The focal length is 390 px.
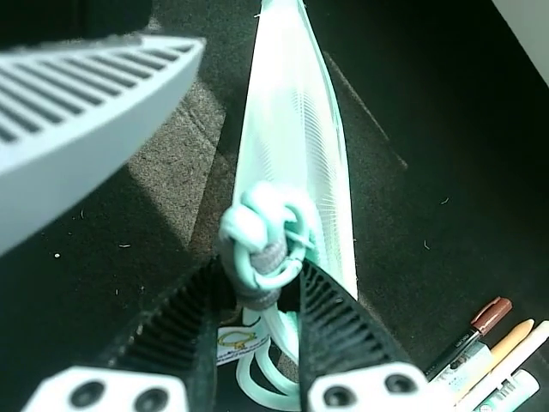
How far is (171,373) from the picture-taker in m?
0.08

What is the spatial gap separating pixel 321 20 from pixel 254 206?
0.940 ft

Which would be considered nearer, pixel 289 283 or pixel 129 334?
pixel 129 334

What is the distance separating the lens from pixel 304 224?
0.12 m

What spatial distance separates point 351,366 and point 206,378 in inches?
1.24

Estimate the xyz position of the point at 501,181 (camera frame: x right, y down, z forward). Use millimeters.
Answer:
(218, -18, 369)

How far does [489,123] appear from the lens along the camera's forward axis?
0.37m

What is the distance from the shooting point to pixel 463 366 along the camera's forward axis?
344mm

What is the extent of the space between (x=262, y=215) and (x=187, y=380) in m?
0.05

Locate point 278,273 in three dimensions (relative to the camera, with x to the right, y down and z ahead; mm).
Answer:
(2, 22, 116)

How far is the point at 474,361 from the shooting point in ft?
1.14

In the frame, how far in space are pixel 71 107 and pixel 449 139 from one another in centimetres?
36.1

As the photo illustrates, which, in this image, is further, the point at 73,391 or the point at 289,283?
the point at 289,283

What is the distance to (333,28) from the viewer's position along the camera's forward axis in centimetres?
34.5

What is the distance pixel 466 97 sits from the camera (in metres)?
0.37

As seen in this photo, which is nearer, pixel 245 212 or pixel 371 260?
pixel 245 212

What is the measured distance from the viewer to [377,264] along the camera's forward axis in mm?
335

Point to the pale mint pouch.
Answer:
[292,146]
